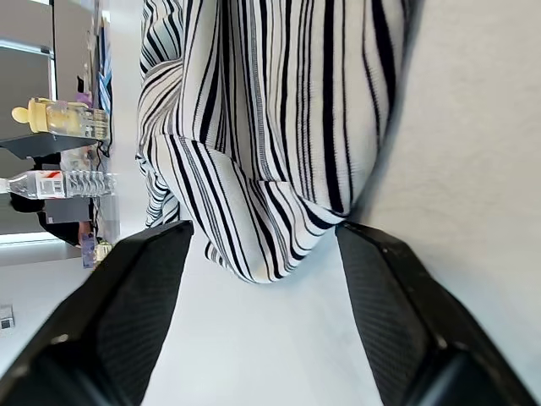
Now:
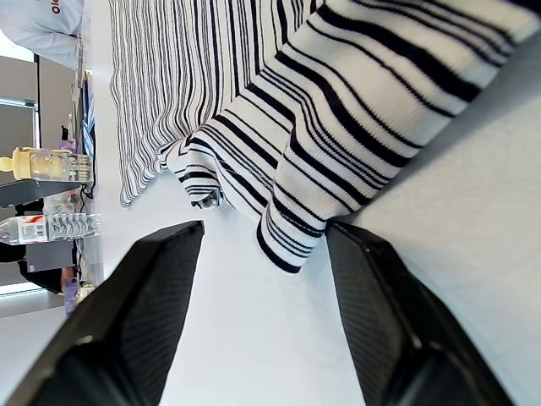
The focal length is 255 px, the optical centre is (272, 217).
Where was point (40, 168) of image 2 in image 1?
[57, 122]
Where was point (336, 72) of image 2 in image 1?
moved
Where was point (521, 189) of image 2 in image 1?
out of view
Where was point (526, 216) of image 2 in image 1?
out of view
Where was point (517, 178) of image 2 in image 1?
out of view
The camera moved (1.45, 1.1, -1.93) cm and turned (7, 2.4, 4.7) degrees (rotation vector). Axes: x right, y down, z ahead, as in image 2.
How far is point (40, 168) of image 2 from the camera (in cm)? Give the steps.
Same point in image 1: (57, 122)
Lens distortion: small
With the camera's turn undone = (57, 122) rotated by (-7, -2.4, -4.7) degrees = (40, 171)
Parallax in y = 171 - 168 = 3 px, too small to triangulate
Depth ≈ 62.1 cm
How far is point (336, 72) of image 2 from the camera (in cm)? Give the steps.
Same point in image 1: it moved, so can't triangulate
Depth ≈ 8.2 cm
